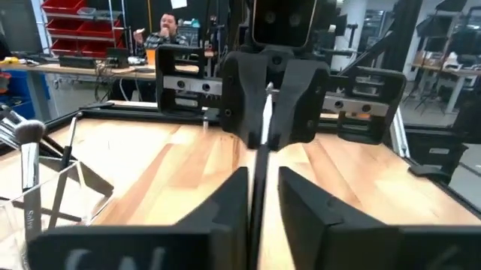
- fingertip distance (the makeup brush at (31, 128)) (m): 0.27
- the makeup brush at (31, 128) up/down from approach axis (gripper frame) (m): down 0.02
